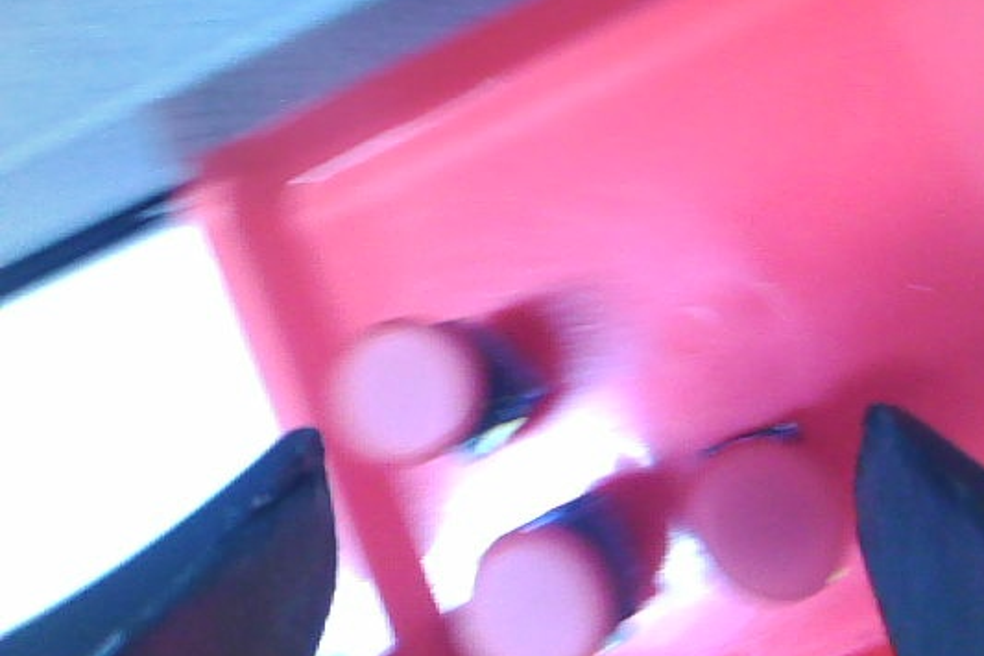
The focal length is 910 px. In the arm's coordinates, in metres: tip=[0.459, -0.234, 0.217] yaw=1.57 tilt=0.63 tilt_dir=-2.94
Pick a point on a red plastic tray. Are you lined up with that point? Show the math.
Red plastic tray: at (831, 154)
Spot straight below the gripper: (688, 480)
Gap right in the picture ≈ 0.052 m
Gap up in the picture ≈ 0.104 m
Picture right, in the arm's axes = (cos(yaw), sin(yaw)) = (cos(1.57), sin(1.57)) = (0.001, 1.000)
Picture up, in the arm's axes = (-sin(yaw), cos(yaw)) = (-1.000, 0.001)
Move = gap right × picture right + gap up × picture up = 0.052 × (0.001, 1.000) + 0.104 × (-1.000, 0.001) = (-0.104, 0.052) m
New position = tip + move = (0.459, -0.234) + (-0.104, 0.052) = (0.355, -0.182) m
Distance to move = √((-0.104)² + 0.052²) = 0.116 m
Lined up (within 0.02 m)? 0.116 ≥ 0.02, so no
